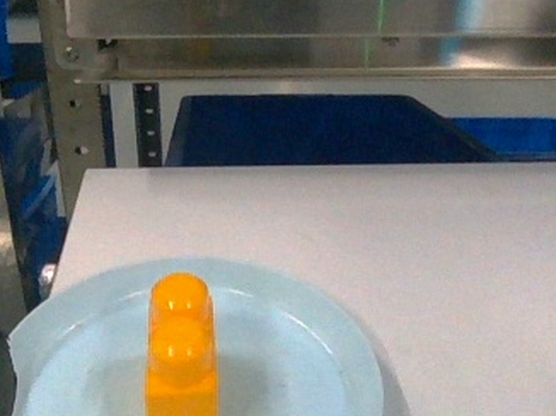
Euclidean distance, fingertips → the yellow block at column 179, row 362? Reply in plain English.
Looks like 18.9 cm.

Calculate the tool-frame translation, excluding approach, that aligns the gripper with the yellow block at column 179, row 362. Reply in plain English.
It's 2.8 cm to the left and 12.6 cm down.

